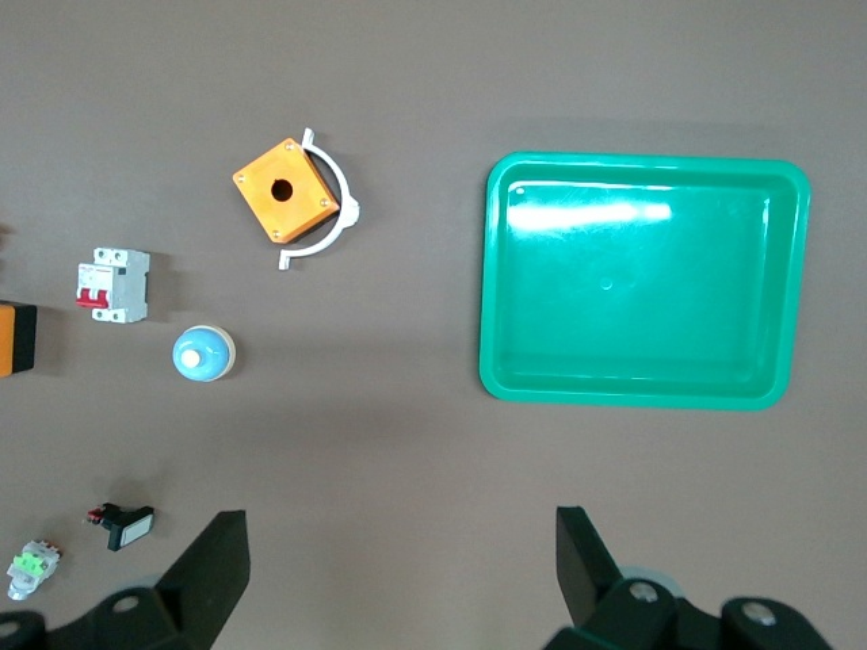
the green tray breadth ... 33 centimeters.
